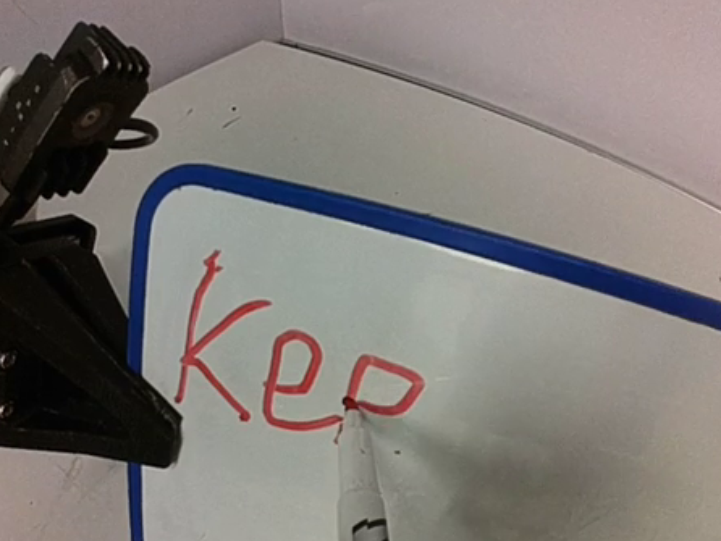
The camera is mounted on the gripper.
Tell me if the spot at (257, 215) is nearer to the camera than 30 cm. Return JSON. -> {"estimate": true}
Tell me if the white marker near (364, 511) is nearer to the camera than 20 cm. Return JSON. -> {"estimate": true}
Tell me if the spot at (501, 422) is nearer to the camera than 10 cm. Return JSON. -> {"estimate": false}
